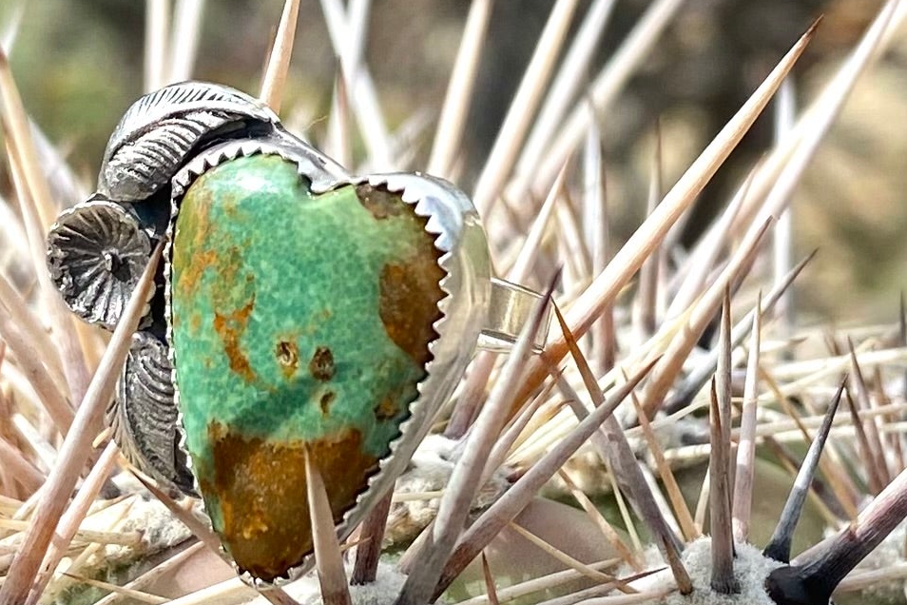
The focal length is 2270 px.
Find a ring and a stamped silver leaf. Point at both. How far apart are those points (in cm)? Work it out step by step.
Ring: at (275, 313), depth ≈ 12.9 cm
Stamped silver leaf: at (175, 134), depth ≈ 14.2 cm
Offset in the image plane ≈ 1.3 cm
Depth offset = 14.2 - 12.9 = 1.3 cm
Total distance = sqrt(offset in the image plane^2 + depth offset^2) = sqrt(1.3^2 + 1.3^2) = 1.8 cm
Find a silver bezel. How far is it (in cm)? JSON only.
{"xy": [450, 313], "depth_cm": 12.7}
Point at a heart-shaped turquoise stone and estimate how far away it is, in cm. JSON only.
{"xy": [293, 342], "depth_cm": 12.8}
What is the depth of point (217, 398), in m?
0.130
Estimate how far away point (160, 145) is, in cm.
14.2
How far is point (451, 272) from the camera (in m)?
0.127
